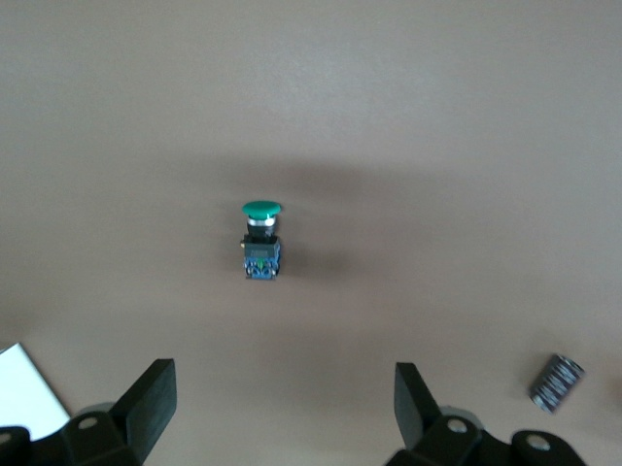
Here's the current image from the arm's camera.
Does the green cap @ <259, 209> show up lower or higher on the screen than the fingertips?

Higher

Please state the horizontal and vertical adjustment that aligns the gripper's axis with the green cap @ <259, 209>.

Left: 4.0 centimetres, up: 6.0 centimetres

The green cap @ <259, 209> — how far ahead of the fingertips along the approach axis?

22.1 centimetres

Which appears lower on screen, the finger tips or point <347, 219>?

The finger tips

